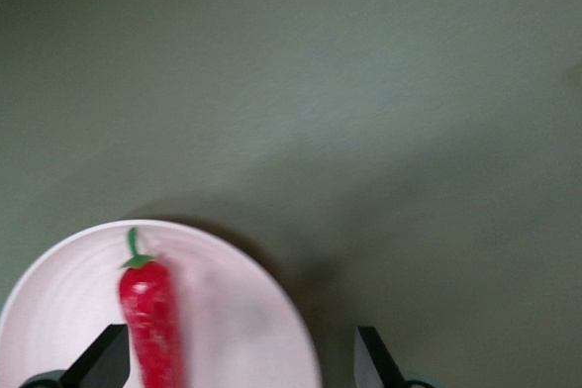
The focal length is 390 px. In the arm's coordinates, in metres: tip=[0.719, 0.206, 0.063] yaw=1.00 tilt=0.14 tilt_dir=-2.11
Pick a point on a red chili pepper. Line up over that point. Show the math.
Red chili pepper: at (145, 288)
Where the gripper would land: (263, 289)
Offset right in the image ~ -0.066 m
Offset up in the image ~ 0.001 m
Image right, in the arm's axes = (cos(yaw), sin(yaw)) = (cos(1.00), sin(1.00)) = (0.540, 0.841)
Image up, in the arm's axes = (-sin(yaw), cos(yaw)) = (-0.841, 0.540)
Move = offset right * image right + offset up * image up = -0.066 * (0.540, 0.841) + 0.001 * (-0.841, 0.540) = (-0.036, -0.055) m
Target = tip + move = (0.719, 0.206) + (-0.036, -0.055) = (0.683, 0.151) m
Distance to move = sqrt((-0.036)**2 + (-0.055)**2) = 0.066 m
Lined up before the move (within 0.02 m)? 0.066 >= 0.02, so no
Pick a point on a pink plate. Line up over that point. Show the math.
Pink plate: at (252, 371)
Where the gripper would land: (263, 289)
Offset right in the image ~ -0.010 m
Offset up in the image ~ -0.057 m
Image right, in the arm's axes = (cos(yaw), sin(yaw)) = (cos(1.00), sin(1.00)) = (0.540, 0.841)
Image up, in the arm's axes = (-sin(yaw), cos(yaw)) = (-0.841, 0.540)
Move = offset right * image right + offset up * image up = -0.010 * (0.540, 0.841) + (-0.057) * (-0.841, 0.540) = (0.043, -0.039) m
Target = tip + move = (0.719, 0.206) + (0.043, -0.039) = (0.762, 0.167) m
Distance to move = sqrt(0.043**2 + (-0.039)**2) = 0.058 m
Lined up before the move (within 0.02 m)? 0.058 >= 0.02, so no
